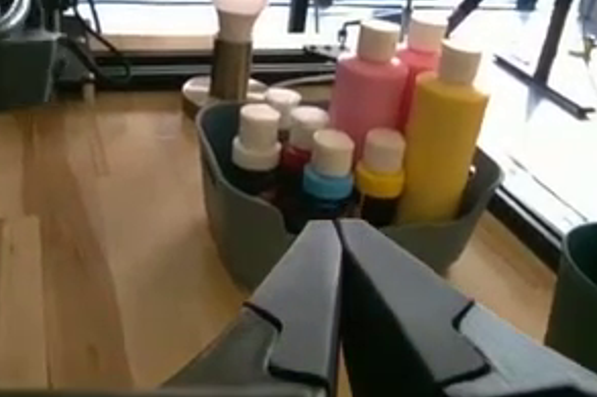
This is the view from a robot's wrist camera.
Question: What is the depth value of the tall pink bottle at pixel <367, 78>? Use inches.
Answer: 17.5 inches

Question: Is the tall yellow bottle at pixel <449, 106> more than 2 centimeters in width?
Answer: yes

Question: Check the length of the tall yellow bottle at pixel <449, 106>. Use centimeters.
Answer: 12.4 centimeters

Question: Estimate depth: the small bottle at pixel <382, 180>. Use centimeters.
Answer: 44.0 centimeters

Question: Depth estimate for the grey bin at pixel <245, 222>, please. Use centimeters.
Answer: 40.8 centimeters

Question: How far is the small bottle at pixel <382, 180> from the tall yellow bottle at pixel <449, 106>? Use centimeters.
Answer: 6.5 centimeters

